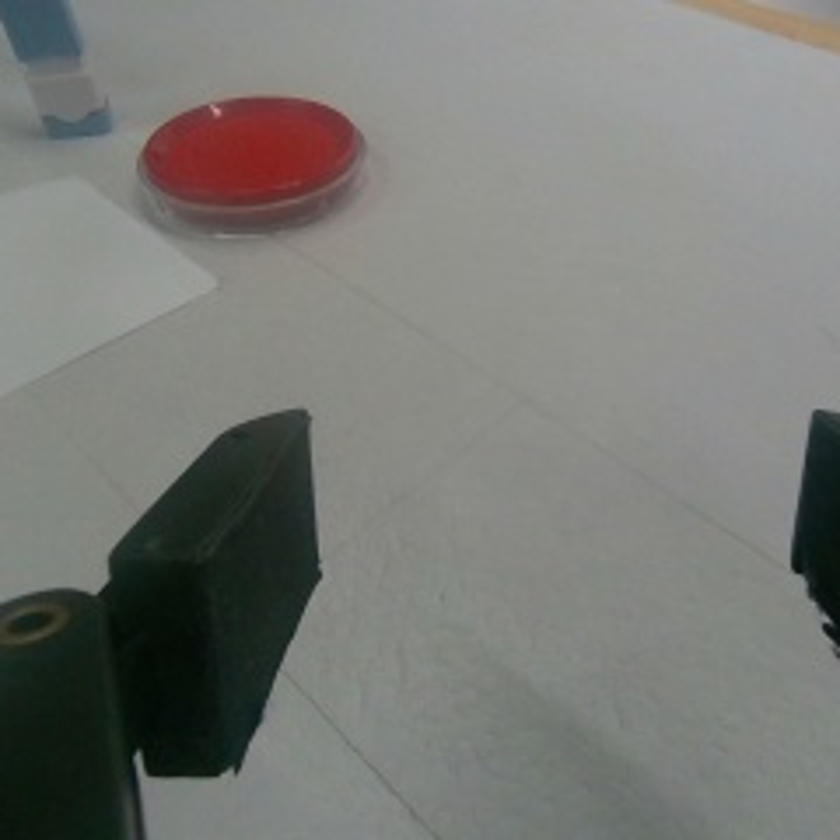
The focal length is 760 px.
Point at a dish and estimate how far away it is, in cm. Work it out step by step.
Location: (253, 159)
Endpoints: (141, 166), (358, 166)
Size in pixels = 358 − 141 = 217 px
True size ≈ 7.4 cm
Distance = focal length × true size / size in pixels = 760 × 7.4 / 217 = 25.9 cm
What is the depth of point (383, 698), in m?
0.148
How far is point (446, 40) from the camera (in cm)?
37.9
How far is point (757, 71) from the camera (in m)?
0.361
